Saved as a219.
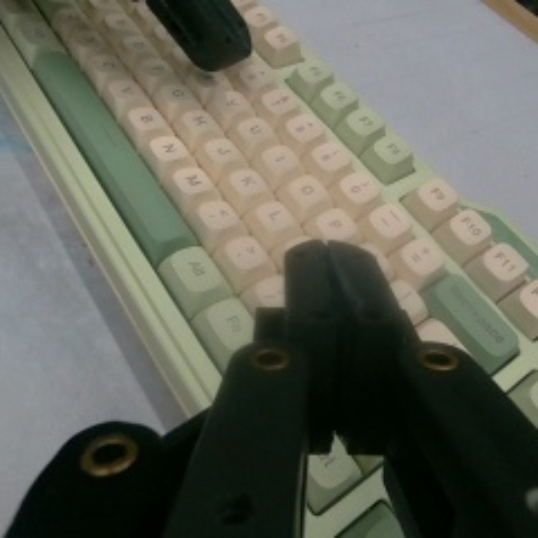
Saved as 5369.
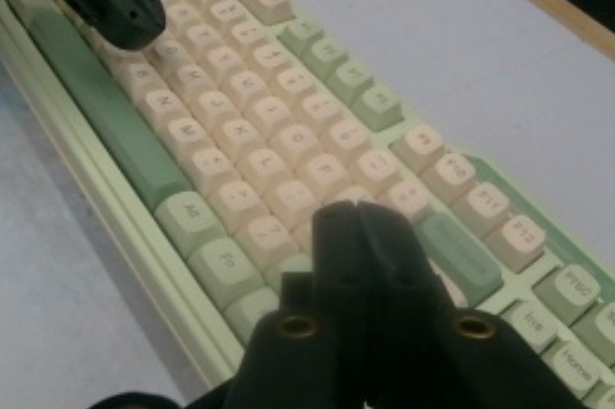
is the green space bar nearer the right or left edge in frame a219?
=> left
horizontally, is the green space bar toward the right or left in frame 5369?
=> left
